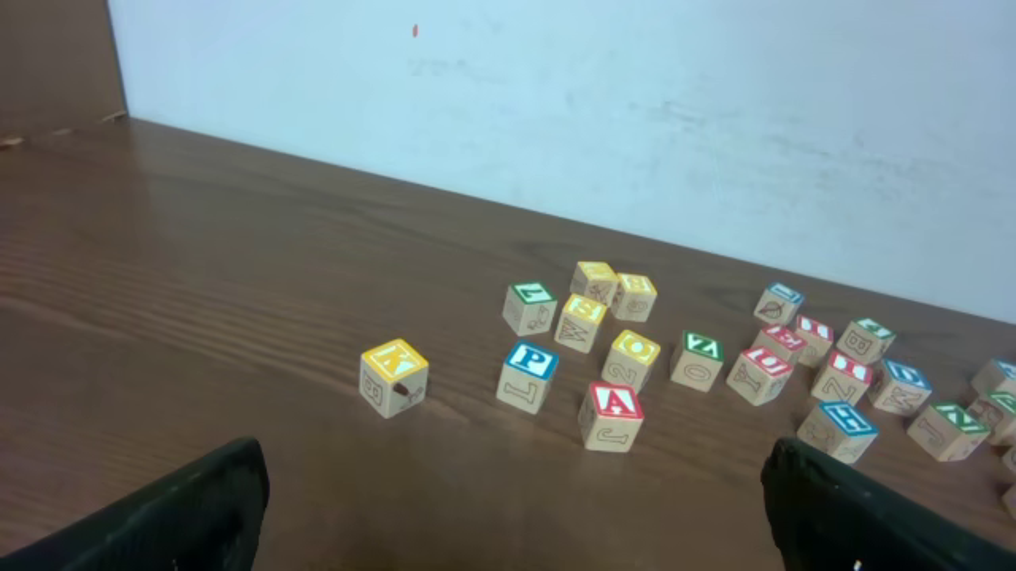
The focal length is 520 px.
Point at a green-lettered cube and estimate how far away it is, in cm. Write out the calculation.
Location: (696, 364)
Edge pixels: (689, 386), (705, 336)
Size in pixels = sqrt((705 - 689)**2 + (386 - 336)**2) = 52 px
Real size ~ 4.0 cm
Distance from the camera = focal length * real size / size in pixels = 520 * 4.0 / 52 = 40.0 cm
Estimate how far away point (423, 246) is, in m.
0.493
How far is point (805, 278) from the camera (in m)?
0.607
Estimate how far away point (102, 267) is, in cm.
37.5
